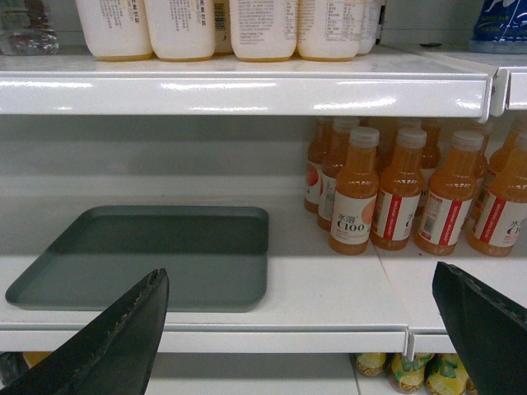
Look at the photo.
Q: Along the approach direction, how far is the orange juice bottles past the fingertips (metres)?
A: 0.340
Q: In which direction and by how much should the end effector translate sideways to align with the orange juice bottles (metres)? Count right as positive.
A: +0.107
